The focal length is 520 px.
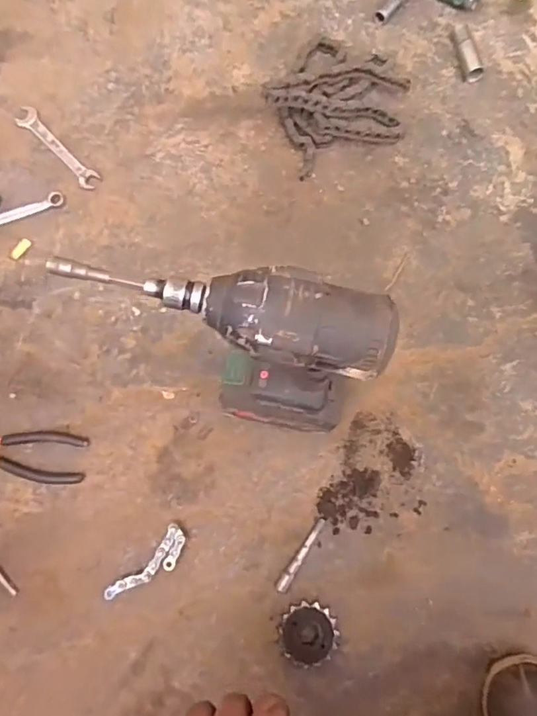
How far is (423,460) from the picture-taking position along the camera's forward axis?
0.57 metres

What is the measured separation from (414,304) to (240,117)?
33.2 centimetres

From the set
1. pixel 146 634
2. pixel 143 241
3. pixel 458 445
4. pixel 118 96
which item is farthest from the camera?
pixel 118 96

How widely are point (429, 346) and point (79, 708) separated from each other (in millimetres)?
514

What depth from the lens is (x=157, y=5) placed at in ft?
2.42

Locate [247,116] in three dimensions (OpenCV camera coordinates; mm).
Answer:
(-27, -314, 679)

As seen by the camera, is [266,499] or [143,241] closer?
[266,499]

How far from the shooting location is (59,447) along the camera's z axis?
0.55 m

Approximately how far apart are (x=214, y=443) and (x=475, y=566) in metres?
0.30

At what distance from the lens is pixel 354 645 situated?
52.1cm

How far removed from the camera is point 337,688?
1.671 ft

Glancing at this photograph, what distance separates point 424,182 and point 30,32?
575 mm

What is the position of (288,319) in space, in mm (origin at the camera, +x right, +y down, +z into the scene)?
(12, -24, 323)

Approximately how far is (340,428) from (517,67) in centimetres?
57.1

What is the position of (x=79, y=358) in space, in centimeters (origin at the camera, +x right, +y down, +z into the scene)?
(-21.0, 0.1, 57.9)

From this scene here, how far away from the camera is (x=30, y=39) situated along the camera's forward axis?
2.342 ft

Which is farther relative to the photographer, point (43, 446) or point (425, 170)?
point (425, 170)

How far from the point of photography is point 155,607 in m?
0.52

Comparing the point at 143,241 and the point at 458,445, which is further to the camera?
the point at 143,241

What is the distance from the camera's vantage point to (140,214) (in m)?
0.64

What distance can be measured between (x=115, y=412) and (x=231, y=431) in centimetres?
12.7

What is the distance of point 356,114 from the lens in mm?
665

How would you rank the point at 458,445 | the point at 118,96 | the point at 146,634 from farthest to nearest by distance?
the point at 118,96, the point at 458,445, the point at 146,634
